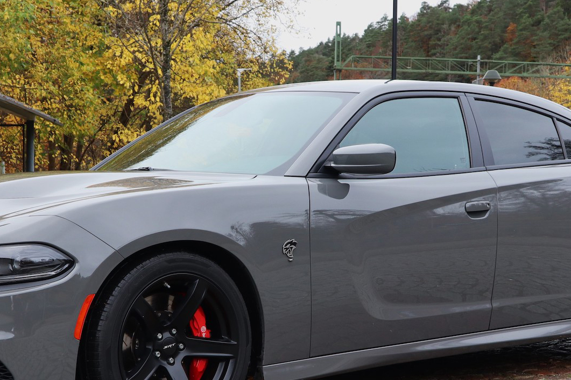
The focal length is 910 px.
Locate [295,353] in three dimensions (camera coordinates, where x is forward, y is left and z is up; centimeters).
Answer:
(400, -4, -72)

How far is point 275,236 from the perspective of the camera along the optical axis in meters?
3.91

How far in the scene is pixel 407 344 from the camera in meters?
4.40

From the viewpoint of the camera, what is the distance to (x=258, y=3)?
26.9 meters

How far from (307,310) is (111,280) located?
0.92 meters

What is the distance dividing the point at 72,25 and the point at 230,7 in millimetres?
5276

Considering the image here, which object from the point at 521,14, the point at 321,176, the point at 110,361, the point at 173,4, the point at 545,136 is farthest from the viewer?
the point at 521,14

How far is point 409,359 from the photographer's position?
4.45 m

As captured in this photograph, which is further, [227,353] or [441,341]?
[441,341]

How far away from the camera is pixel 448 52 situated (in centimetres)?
7248

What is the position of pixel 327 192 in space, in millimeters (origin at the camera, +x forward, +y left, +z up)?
(4134, -190, -10)

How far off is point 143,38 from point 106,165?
15.7m

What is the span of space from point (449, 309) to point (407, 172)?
2.35 ft

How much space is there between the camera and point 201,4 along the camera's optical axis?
21421 millimetres

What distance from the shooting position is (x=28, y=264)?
3.38 m

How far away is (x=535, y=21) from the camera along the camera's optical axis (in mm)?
72506

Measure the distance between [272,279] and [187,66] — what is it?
19093 millimetres

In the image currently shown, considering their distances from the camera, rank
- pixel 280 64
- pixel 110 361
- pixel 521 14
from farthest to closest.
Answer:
pixel 521 14, pixel 280 64, pixel 110 361

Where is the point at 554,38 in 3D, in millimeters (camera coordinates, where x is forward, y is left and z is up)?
(70796, -20601, 11592)

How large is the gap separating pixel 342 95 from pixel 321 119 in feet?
0.79

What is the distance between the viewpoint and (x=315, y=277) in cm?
402

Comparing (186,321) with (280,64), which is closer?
(186,321)

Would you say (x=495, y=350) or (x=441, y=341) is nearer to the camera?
(x=441, y=341)
